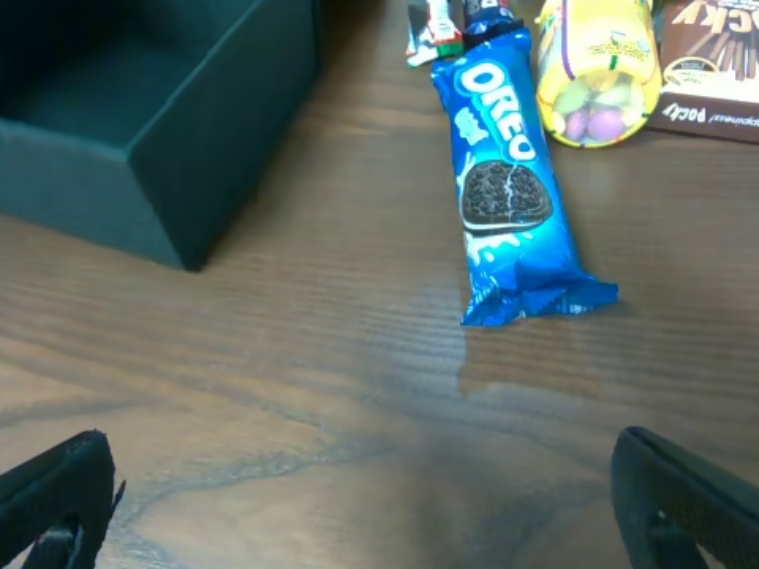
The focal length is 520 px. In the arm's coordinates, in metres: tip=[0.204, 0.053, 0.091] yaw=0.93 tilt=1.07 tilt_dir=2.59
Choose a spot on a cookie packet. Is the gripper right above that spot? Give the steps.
Cookie packet: at (509, 190)
Going straight down, the gripper lands at: (396, 556)
Offset right in the picture ≈ 0.055 m
Offset up in the picture ≈ 0.127 m
Picture right, in the arm's axes = (cos(yaw), sin(yaw)) = (cos(0.93), sin(0.93)) = (0.598, 0.802)
Picture up, in the arm's axes = (-sin(yaw), cos(yaw)) = (-0.802, 0.598)
Move = offset right × picture right + offset up × picture up = 0.055 × (0.598, 0.802) + 0.127 × (-0.802, 0.598) = (-0.069, 0.120) m
New position = tip + move = (0.204, 0.053) + (-0.069, 0.120) = (0.135, 0.173) m
Length of the move = √((-0.069)² + 0.120²) = 0.138 m
Lined up (within 0.02 m)? 0.138 ≥ 0.02, so no
